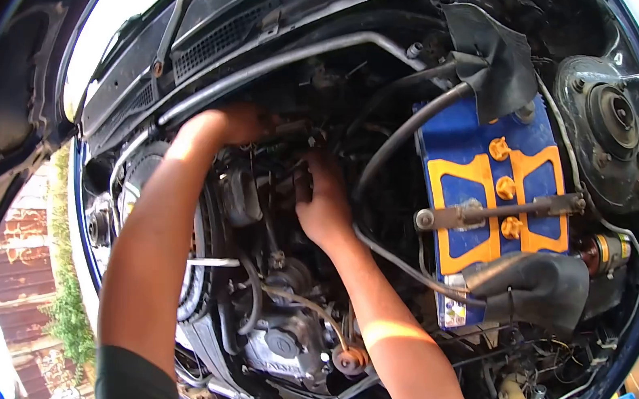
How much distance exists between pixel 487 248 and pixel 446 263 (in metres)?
0.048

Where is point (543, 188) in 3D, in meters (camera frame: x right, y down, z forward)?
(0.235, -0.017, 0.183)

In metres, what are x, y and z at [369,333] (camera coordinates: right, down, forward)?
(0.060, 0.165, 0.270)

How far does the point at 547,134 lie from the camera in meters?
0.181

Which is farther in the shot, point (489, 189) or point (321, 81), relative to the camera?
point (321, 81)

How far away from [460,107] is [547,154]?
114 mm

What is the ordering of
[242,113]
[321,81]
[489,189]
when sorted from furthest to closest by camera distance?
[321,81], [242,113], [489,189]

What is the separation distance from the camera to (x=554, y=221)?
17.5cm

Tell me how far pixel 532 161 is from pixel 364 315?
27.1 centimetres

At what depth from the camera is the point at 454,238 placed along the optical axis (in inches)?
8.73

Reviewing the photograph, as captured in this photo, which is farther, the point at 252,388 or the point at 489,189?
the point at 252,388

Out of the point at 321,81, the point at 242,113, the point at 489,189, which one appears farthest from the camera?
the point at 321,81

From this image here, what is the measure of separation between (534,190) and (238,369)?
20.94 inches

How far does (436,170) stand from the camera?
230 millimetres

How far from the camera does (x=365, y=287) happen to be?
0.288 meters

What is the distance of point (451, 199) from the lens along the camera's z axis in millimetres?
225

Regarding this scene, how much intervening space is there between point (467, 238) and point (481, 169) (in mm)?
72

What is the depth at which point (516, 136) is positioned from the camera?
19.7 centimetres

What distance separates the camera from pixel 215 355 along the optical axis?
347 millimetres

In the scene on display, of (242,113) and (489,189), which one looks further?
(242,113)

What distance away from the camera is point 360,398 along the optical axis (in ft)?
1.406

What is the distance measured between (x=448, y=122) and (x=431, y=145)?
33mm

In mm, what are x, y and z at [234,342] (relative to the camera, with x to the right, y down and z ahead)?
(-138, 221, 328)
